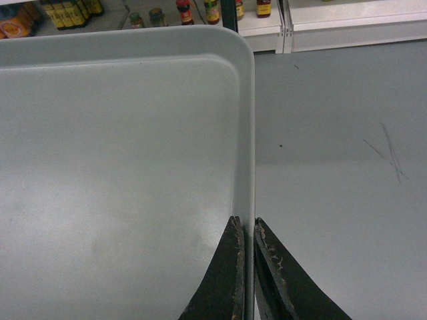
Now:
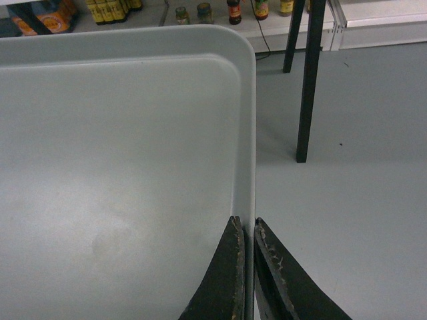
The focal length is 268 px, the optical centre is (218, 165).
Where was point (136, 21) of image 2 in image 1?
[96, 25]
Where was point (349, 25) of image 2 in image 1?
[295, 29]
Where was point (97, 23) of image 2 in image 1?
[58, 28]
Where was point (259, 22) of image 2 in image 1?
[211, 26]
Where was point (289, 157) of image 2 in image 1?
hidden
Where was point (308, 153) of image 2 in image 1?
hidden
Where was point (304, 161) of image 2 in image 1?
hidden
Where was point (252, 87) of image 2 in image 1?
moved
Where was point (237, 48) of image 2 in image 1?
moved
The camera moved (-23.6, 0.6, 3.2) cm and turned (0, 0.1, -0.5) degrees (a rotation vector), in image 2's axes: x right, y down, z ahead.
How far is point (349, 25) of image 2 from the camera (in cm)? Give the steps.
Match in image 1: (295, 29)
Lens distortion: small
Corrected for the turn = (295, 29) rotated by (0, -0.1, 0.5) degrees = (296, 30)
Disparity in x = 296 - 349 = -53 px
Pixels from centre = 296 - 218 = 78 px
Depth = (focal length · move right - pixels from centre · move ahead) / disparity = (268 · (-23.6) - 78 · 3.2) / (-53) = (-6324.8 - 249.6) / (-53) = -6574.4 / (-53) = 124.0 cm
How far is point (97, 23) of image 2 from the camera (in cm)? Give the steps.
Match in image 1: (58, 28)
Lens distortion: small
Corrected for the turn = (58, 28) rotated by (0, -0.1, 0.5) degrees = (59, 26)
Disparity in x = 59 - 97 = -38 px
Pixels from centre = 59 - 218 = -159 px
Depth = (focal length · move right - pixels from centre · move ahead) / disparity = (268 · (-23.6) - (-159) · 3.2) / (-38) = (-6324.8 - (-508.8)) / (-38) = -5816 / (-38) = 153.1 cm
